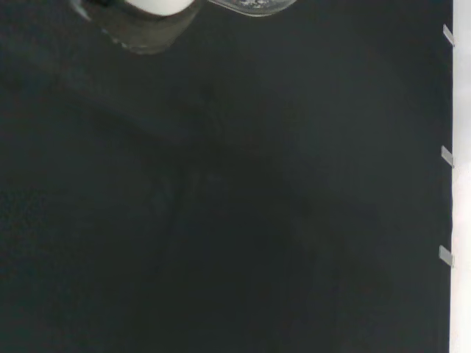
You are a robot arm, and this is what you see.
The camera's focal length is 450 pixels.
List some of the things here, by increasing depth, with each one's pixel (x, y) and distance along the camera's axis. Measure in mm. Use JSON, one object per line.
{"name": "gray tape piece", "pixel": [444, 254], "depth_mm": 672}
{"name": "gray tape piece", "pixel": [447, 155], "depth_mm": 741}
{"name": "gray tape piece", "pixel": [449, 35], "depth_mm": 840}

